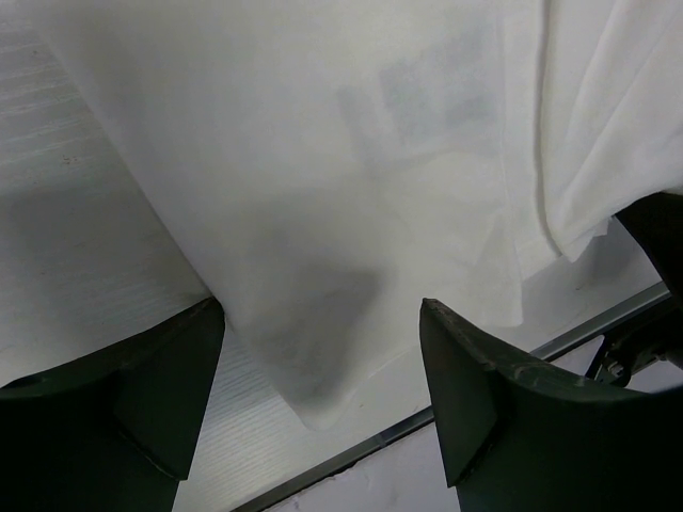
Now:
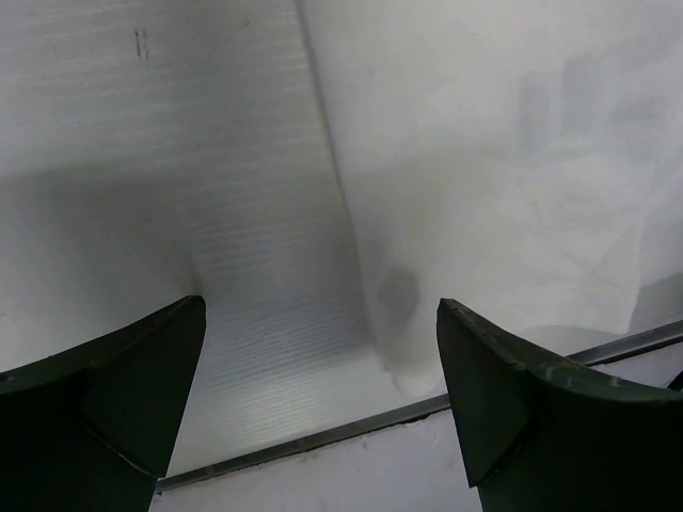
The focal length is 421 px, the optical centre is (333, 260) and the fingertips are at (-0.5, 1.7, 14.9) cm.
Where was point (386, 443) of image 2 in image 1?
[320, 497]
